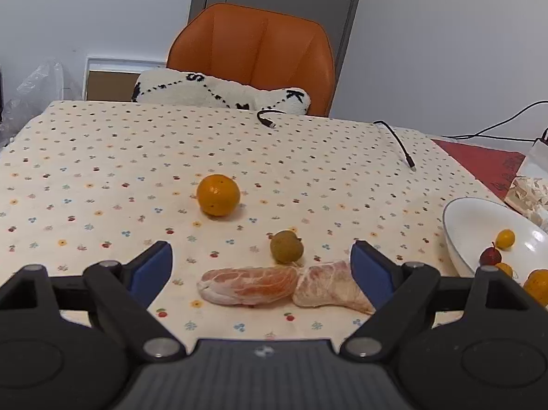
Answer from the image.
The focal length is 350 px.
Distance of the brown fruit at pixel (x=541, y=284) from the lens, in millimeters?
238 mm or so.
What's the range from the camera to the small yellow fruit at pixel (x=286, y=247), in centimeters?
Looks like 26.8 cm.
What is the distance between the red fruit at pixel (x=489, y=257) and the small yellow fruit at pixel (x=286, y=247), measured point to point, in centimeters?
The distance is about 22.1 cm.
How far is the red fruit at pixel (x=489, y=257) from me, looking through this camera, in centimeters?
Somewhere near 29.4 cm.
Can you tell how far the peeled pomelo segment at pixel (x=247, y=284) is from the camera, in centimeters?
About 21.9 cm.
